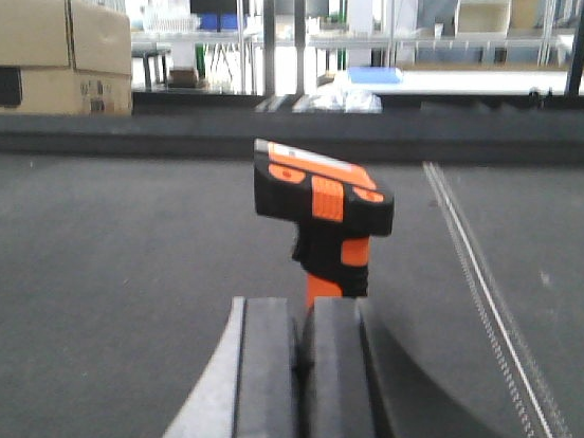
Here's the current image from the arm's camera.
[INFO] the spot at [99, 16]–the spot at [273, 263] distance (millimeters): 779
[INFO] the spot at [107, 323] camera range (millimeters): 495
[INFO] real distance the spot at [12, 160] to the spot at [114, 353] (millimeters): 706
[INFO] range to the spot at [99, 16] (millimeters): 1084
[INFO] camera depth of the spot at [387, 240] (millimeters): 649
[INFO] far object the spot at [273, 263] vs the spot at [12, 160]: spot at [12, 160]
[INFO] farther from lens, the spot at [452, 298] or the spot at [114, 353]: spot at [452, 298]
